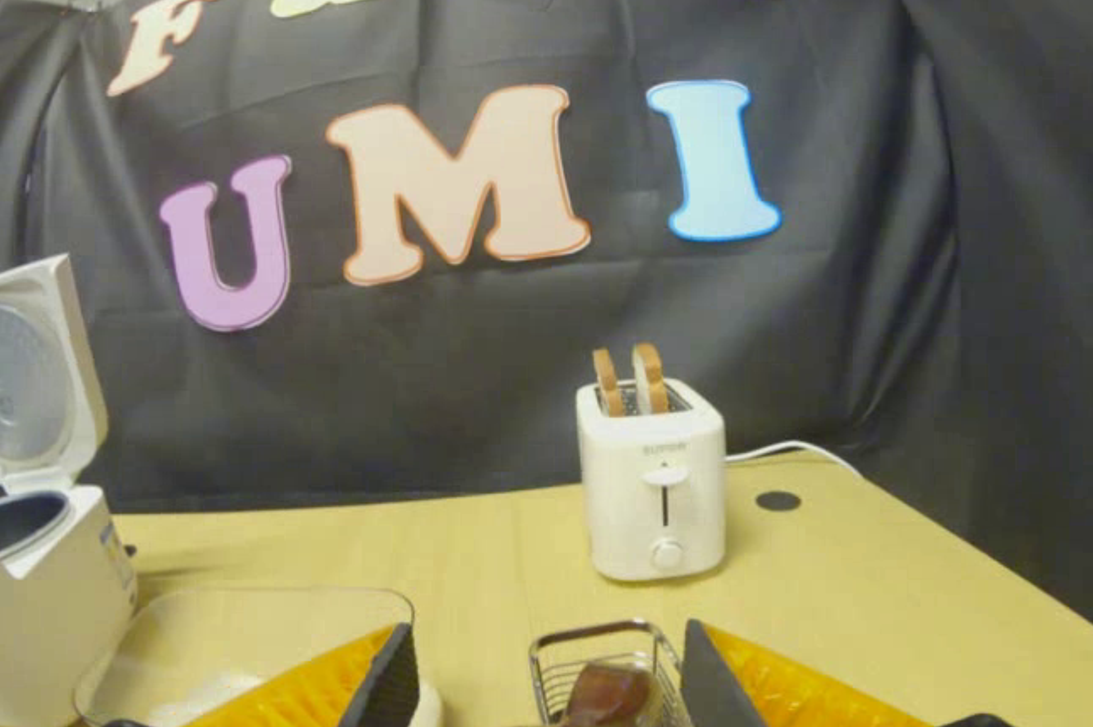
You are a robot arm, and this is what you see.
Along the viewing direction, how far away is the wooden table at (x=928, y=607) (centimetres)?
about 37.3 cm
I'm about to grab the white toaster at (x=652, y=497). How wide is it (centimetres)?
about 12.6 cm
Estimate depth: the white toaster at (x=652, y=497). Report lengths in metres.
about 0.459 m
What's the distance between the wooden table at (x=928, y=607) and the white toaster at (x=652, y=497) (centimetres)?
about 28.8 cm
